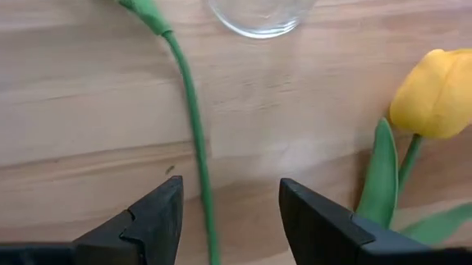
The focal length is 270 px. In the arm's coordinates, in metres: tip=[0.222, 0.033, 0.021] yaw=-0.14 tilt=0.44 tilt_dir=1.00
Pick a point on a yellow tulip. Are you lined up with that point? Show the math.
Yellow tulip: pixel (433, 93)
Where the gripper would land: (218, 184)
Error right in the image ≈ 0.098 m
Error up in the image ≈ 0.044 m
Image right, in the arm's axes = (cos(yaw), sin(yaw)) = (cos(-0.14), sin(-0.14)) = (0.990, -0.140)
Image up, in the arm's axes = (-sin(yaw), cos(yaw)) = (0.140, 0.990)
Move = error right * image right + error up * image up = 0.098 * (0.990, -0.140) + 0.044 * (0.140, 0.990) = (0.103, 0.030) m
Goal = tip + move = (0.222, 0.033) + (0.103, 0.030) = (0.325, 0.063) m
Length of the move = sqrt(0.103^2 + 0.030^2) = 0.107 m
Lined up (within 0.02 m)? 0.107 >= 0.02, so no
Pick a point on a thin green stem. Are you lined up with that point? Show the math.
Thin green stem: pixel (200, 151)
Where the gripper would land: (218, 184)
Error right in the image ≈ -0.009 m
Error up in the image ≈ 0.017 m
Image right, in the arm's axes = (cos(yaw), sin(yaw)) = (cos(-0.14), sin(-0.14)) = (0.990, -0.140)
Image up, in the arm's axes = (-sin(yaw), cos(yaw)) = (0.140, 0.990)
Move = error right * image right + error up * image up = -0.009 * (0.990, -0.140) + 0.017 * (0.140, 0.990) = (-0.007, 0.018) m
Goal = tip + move = (0.222, 0.033) + (-0.007, 0.018) = (0.215, 0.051) m
Length of the move = sqrt((-0.007)^2 + 0.018^2) = 0.019 m
Lined up (within 0.02 m)? 0.019 < 0.02, so yes
